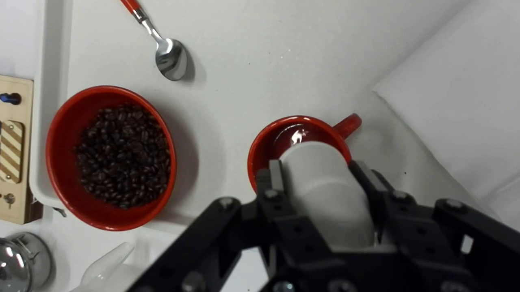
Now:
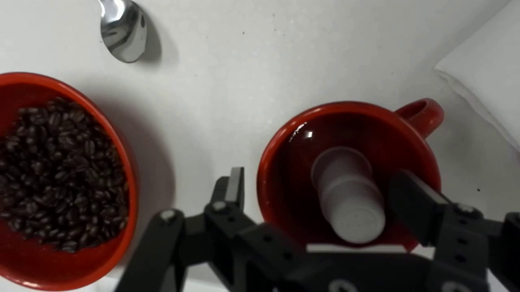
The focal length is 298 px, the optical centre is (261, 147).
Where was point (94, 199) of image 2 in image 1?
[142, 172]
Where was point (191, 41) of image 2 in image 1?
[215, 67]
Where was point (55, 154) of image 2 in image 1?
[119, 140]
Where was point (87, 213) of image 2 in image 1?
[138, 182]
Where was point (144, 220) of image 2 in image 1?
[174, 190]
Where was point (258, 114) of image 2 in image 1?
[257, 118]
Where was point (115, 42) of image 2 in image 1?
[165, 67]
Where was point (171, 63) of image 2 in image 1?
[201, 81]
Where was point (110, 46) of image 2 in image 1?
[162, 70]
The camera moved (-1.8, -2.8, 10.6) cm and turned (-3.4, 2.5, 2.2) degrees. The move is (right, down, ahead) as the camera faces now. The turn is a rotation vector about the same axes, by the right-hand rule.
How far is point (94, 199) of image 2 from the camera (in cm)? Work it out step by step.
Match in image 1: (142, 172)
Lens distortion: small
With the camera's turn undone = (142, 172) rotated by (3.4, -2.5, -2.2) degrees = (128, 159)
Parallax in y = 159 − 199 = -40 px
Pixels from centre = 159 − 147 = 12 px
Depth = (focal length × move down − pixels from centre × move ahead) ÷ parallax = (298 × (-2.8) − 12 × 10.6) ÷ (-40) = (-834.4 − 127.2) ÷ (-40) = -961.6 ÷ (-40) = 24.0 cm
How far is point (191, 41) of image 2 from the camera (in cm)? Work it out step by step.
Match in image 1: (215, 67)
Lens distortion: small
With the camera's turn undone = (215, 67) rotated by (3.4, -2.5, -2.2) degrees = (197, 49)
Parallax in y = 49 − 41 = 8 px, too small to triangulate
Depth ≈ 23.1 cm
